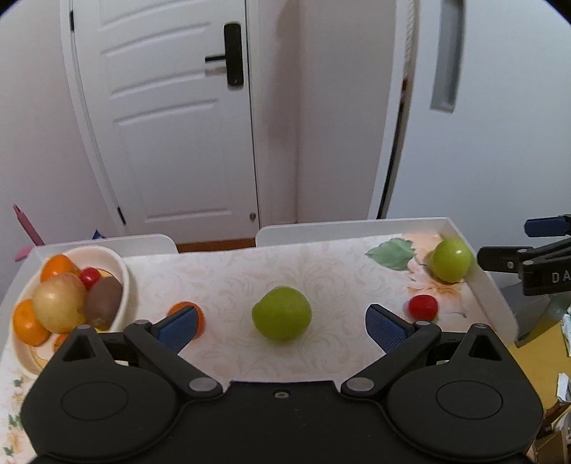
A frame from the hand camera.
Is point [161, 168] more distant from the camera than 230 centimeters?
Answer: nope
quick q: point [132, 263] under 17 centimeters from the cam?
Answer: nope
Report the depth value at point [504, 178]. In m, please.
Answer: approx. 0.382 meters
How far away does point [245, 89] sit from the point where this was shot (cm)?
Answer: approx. 93.1 centimeters
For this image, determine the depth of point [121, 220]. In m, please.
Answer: approx. 1.280 meters
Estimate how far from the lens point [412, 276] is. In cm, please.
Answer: approx. 30.4 centimeters
